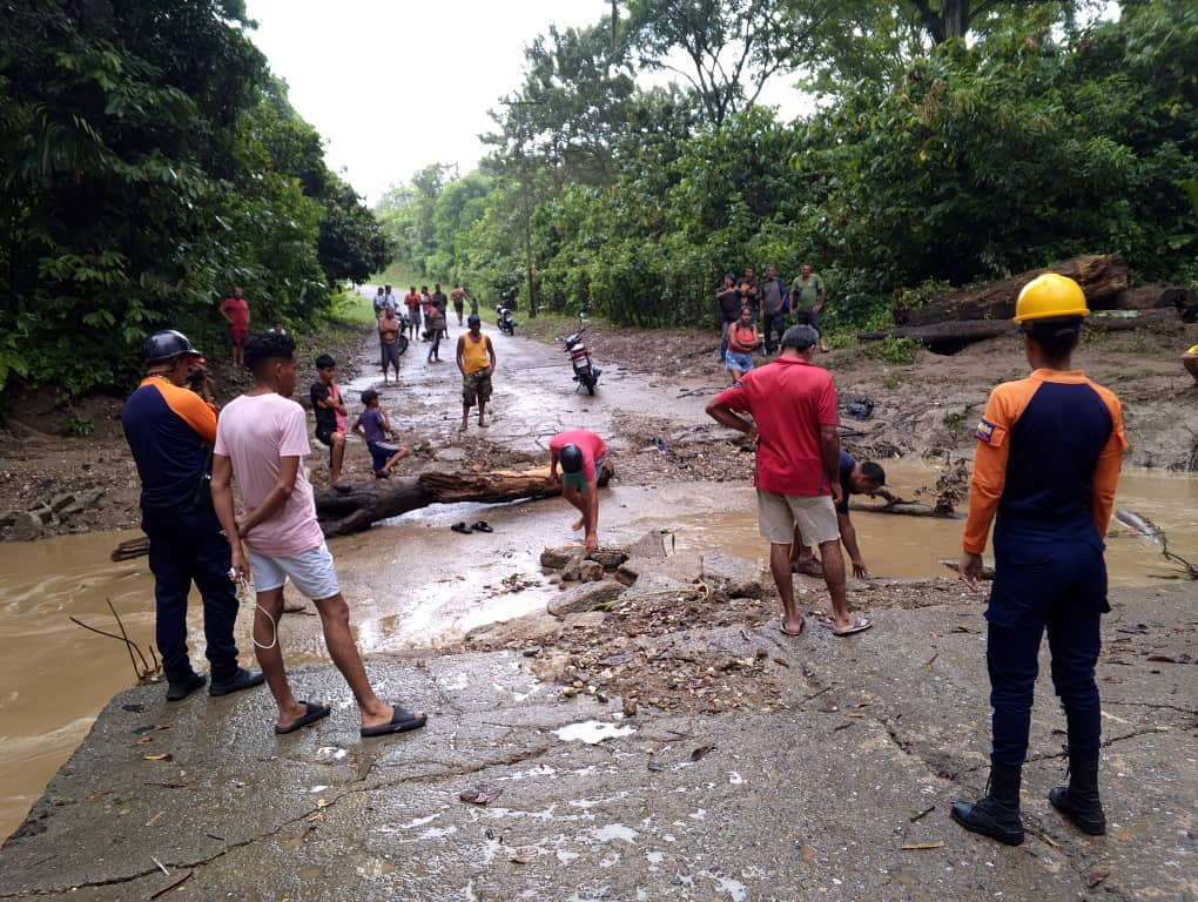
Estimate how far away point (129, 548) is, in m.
7.258
